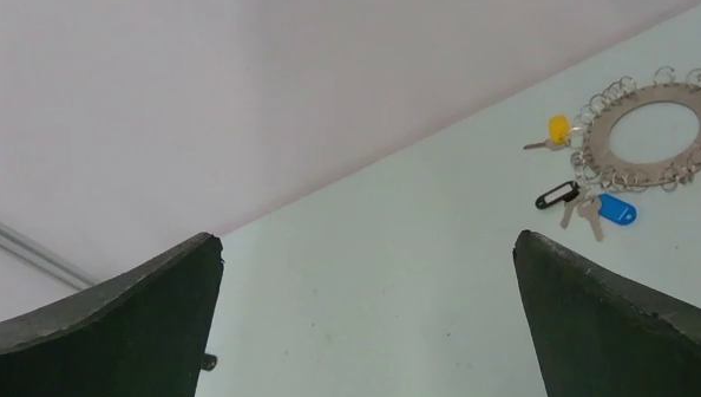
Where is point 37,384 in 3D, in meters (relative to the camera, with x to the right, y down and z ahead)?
(-0.041, 0.025, 0.069)

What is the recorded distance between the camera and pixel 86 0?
61.7cm

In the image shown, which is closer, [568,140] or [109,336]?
[109,336]

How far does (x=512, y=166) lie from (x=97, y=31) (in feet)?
1.78

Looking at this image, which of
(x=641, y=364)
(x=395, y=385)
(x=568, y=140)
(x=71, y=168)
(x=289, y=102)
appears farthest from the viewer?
(x=71, y=168)

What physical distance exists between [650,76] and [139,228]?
81.9 cm

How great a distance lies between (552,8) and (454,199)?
0.26m

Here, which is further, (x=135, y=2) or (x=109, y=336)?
(x=135, y=2)

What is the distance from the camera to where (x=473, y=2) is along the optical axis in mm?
595

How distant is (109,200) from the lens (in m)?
0.86

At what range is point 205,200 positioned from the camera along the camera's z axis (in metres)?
0.86

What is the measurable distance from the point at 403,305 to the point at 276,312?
205mm

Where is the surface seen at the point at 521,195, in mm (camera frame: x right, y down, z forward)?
(192, -3, 564)

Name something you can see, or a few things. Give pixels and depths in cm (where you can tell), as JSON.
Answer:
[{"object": "keyring", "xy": [597, 140]}, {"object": "black-tagged key", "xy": [557, 195], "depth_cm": 53.0}, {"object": "yellow-tagged key", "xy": [558, 127], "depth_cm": 58.7}]

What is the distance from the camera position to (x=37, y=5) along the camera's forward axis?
0.62 m

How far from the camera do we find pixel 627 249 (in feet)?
1.49

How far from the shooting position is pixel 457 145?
680mm

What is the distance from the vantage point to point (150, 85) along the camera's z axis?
2.291 ft
